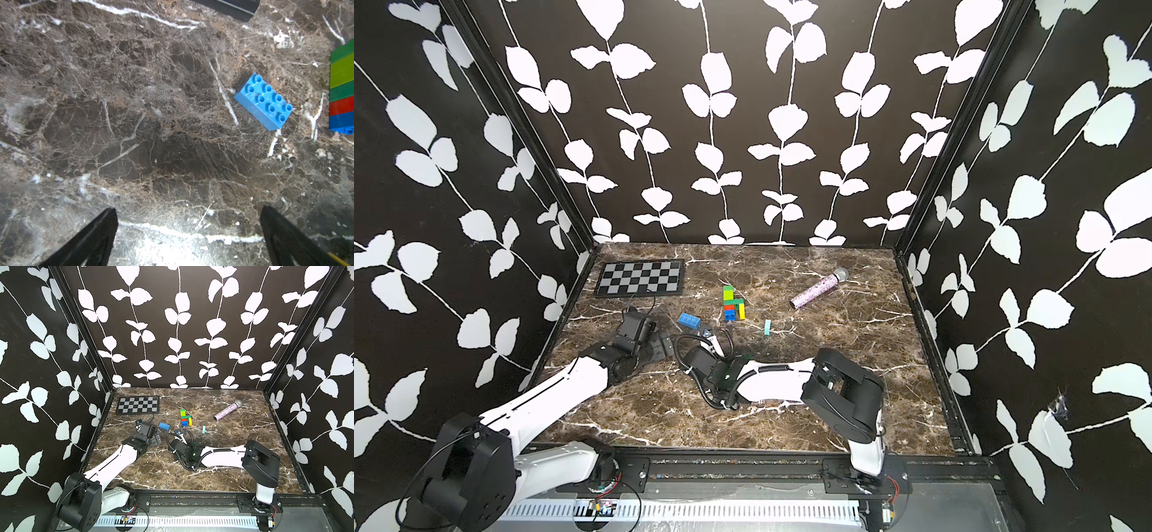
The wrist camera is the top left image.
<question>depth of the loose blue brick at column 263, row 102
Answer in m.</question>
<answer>0.165 m</answer>
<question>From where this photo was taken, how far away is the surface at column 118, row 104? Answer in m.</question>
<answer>0.173 m</answer>
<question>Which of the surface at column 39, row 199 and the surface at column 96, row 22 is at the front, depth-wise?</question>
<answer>The surface at column 39, row 199</answer>
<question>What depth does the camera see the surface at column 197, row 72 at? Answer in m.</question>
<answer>0.187 m</answer>
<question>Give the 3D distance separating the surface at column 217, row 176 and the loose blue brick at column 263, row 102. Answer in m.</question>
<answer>0.097 m</answer>
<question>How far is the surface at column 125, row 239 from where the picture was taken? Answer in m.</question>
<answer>0.157 m</answer>
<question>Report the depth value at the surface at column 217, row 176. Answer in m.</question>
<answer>0.173 m</answer>
